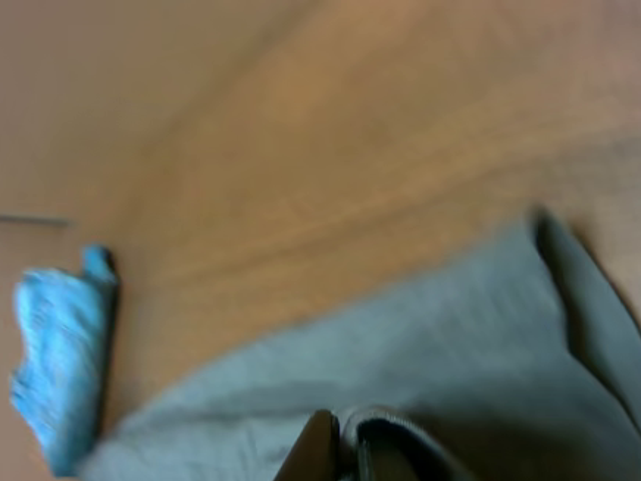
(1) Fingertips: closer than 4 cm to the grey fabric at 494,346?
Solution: no
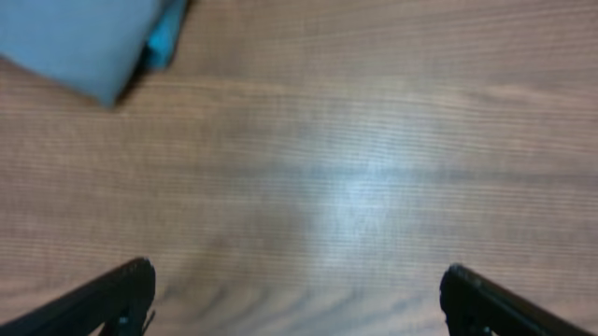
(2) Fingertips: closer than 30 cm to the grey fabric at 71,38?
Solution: yes
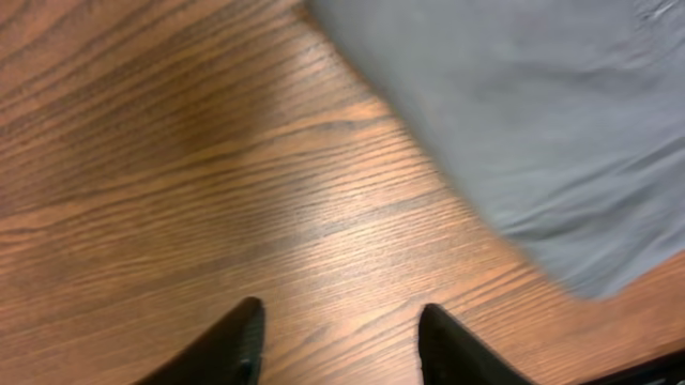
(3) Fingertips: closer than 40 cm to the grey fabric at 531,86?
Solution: yes
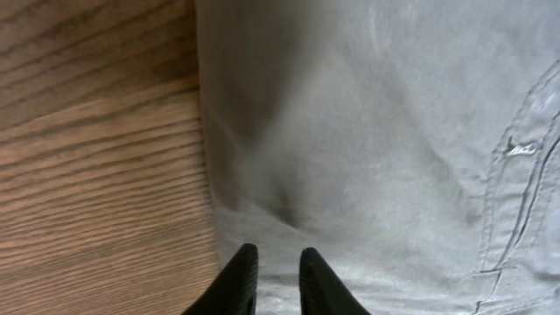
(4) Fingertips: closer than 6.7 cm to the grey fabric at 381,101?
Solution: no
